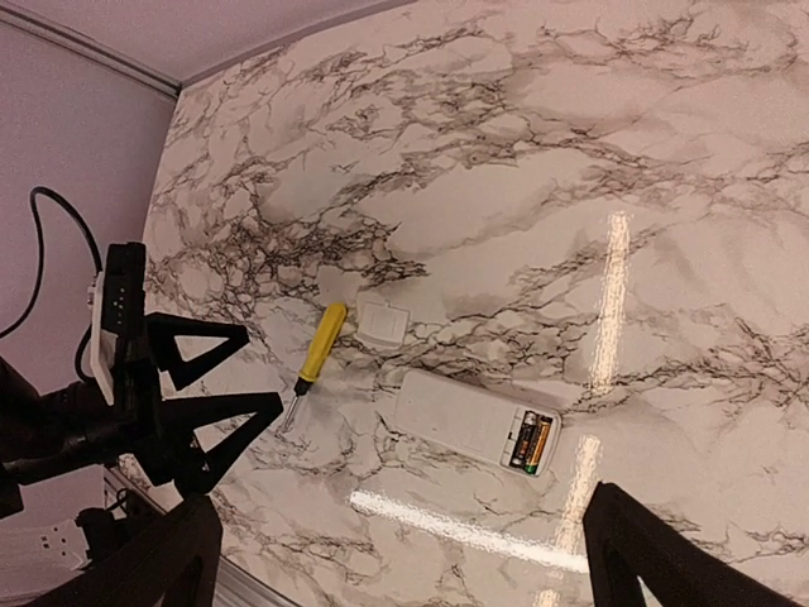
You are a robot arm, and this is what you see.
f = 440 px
<question>Sliding the dark battery seen at (529,420) straight sideways in the image until it meets the screwdriver seen at (330,328), which direction would it travel: left or right?</question>
<answer>Left</answer>
<question>Viewed in portrait after a clockwise quarter-turn, does the dark battery seen at (529,420) lie toward the top or bottom?</question>
<answer>Bottom</answer>
<question>Sorting the dark battery seen at (529,420) and the screwdriver seen at (330,328) by pixel row counted from the top, smallest first, which ends up first in the list: the dark battery seen at (529,420) or the screwdriver seen at (330,328)?</question>
<answer>The screwdriver</answer>
